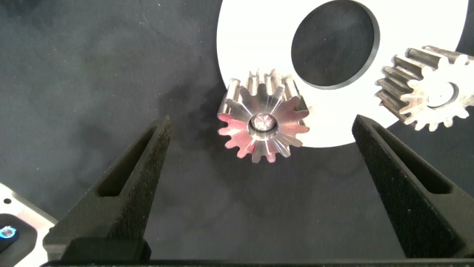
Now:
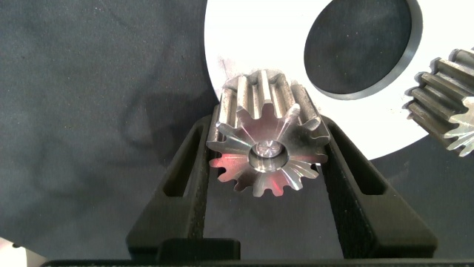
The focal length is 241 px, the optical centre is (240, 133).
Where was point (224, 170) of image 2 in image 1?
[229, 137]
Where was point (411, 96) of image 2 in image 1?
[379, 86]
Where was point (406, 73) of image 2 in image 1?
[372, 67]
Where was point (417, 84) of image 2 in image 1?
[383, 76]
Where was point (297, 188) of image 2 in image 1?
[286, 155]
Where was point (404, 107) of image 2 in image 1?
[375, 95]
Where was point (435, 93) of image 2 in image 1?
[394, 82]
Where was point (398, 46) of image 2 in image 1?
[365, 47]
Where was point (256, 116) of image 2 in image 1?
[253, 94]
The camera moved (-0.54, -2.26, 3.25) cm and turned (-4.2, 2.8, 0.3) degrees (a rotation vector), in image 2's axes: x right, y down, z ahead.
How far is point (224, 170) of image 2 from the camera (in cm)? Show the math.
In image 1: (229, 137)
Lens distortion: small
With the camera's turn undone = (229, 137) rotated by (4.2, -2.8, -0.3) degrees = (217, 119)
Disparity in y = 119 - 170 = -51 px
Pixels from centre = 119 - 133 = -14 px
Depth = (focal length · move down - pixels from centre · move ahead) / disparity = (241 · (-2.26) - (-14) · 3.25) / (-51) = (-544.66 - (-45.5)) / (-51) = -499.16 / (-51) = 9.8 cm
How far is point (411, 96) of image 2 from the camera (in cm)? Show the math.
In image 1: (379, 86)
Lens distortion: small
With the camera's turn undone = (379, 86) rotated by (4.2, -2.8, -0.3) degrees = (366, 68)
Disparity in x = 366 - 411 = -45 px
Pixels from centre = 366 - 240 = 126 px
Depth = (focal length · move right - pixels from centre · move ahead) / disparity = (241 · (-0.54) - 126 · 3.25) / (-45) = (-130.14 - 409.5) / (-45) = -539.64 / (-45) = 12.0 cm
